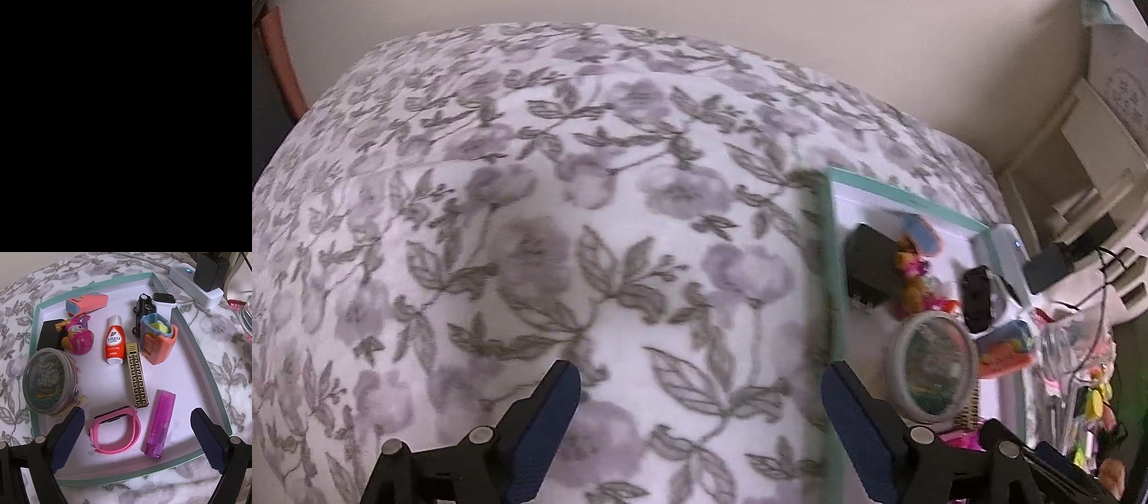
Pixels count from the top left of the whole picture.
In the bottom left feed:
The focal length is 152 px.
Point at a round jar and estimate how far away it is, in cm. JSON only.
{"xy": [48, 381], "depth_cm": 13.5}
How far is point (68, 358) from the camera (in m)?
0.141
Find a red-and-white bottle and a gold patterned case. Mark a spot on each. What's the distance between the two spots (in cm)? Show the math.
Red-and-white bottle: at (113, 340), depth ≈ 19.7 cm
Gold patterned case: at (137, 375), depth ≈ 17.9 cm
Gap in the image plane ≈ 5.5 cm
Depth gap = 19.7 - 17.9 = 1.8 cm
Total distance = √(gap in the image plane² + depth gap²) = √(5.5² + 1.8²) = 5.8 cm
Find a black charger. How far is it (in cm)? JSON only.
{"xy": [207, 271], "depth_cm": 19.2}
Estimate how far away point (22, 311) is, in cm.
26.4
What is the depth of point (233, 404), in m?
0.181
